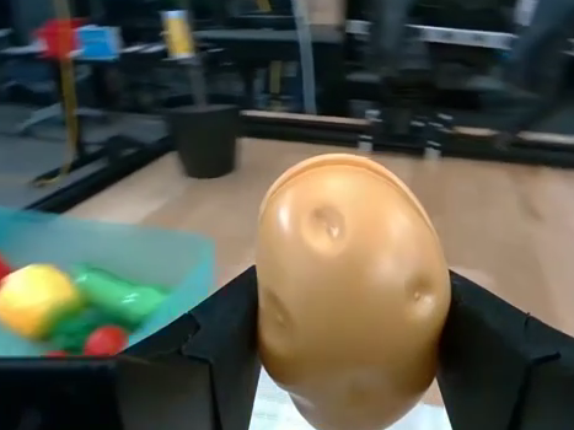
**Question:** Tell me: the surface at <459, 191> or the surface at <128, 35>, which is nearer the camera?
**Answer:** surface at <459, 191>

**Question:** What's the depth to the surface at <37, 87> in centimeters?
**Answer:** 398.5

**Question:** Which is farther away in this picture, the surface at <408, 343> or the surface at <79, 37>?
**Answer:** surface at <79, 37>

